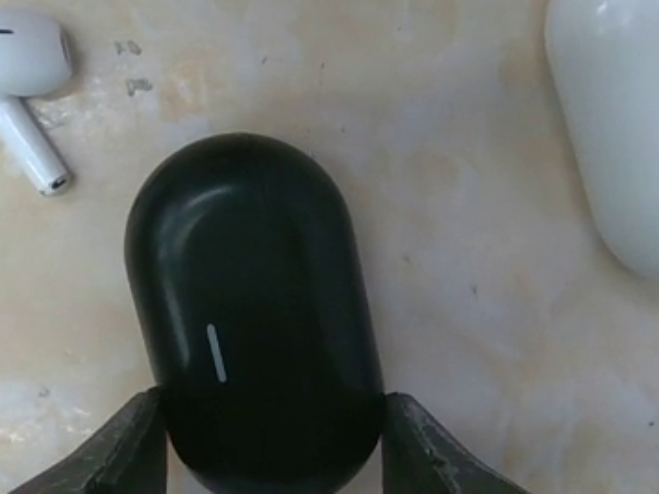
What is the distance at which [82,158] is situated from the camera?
146mm

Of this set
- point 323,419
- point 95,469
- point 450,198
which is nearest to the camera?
point 95,469

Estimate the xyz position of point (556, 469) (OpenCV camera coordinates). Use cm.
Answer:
(4.7, 4.6, 16.5)

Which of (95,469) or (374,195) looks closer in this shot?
(95,469)

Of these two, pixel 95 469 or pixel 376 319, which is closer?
pixel 95 469

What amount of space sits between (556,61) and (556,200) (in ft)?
0.09

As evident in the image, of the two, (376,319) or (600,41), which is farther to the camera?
(376,319)

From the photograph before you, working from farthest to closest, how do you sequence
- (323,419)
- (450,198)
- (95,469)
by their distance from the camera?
(450,198) → (323,419) → (95,469)

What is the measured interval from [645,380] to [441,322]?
1.77 inches

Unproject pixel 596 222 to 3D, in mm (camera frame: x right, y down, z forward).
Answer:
(49, -4, 151)

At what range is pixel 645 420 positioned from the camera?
0.545ft

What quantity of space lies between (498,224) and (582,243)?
1.7cm

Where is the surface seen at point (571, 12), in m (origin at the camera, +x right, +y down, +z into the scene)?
(0.040, -0.039, 0.138)

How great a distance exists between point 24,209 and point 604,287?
4.45 inches

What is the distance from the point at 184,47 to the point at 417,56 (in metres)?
0.04

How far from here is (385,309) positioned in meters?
0.16

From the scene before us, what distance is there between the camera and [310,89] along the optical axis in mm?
150

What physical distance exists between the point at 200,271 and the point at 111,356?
0.04m

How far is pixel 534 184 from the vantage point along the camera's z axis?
0.516 feet

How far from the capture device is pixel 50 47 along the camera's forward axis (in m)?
0.14

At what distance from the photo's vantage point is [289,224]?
131 millimetres

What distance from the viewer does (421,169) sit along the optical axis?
15.4 cm

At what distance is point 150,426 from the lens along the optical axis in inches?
4.93
